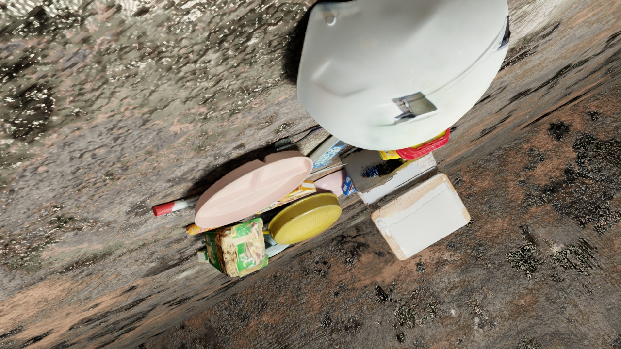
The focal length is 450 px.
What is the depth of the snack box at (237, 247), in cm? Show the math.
Endpoints: (199, 261), (264, 243)
Real size ≈ 15.5 cm
Size in pixels = √((264 - 199)² + (261 - 243)²) = 67 px
Depth = focal length × real size / size in pixels = 450 × 15.5 / 67 = 104.1 cm
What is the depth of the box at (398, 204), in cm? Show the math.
Endpoints: (352, 148), (414, 254)
Real size ≈ 26.1 cm
Size in pixels = √((414 - 352)² + (254 - 148)²) = 123 px
Depth = focal length × real size / size in pixels = 450 × 26.1 / 123 = 95.5 cm
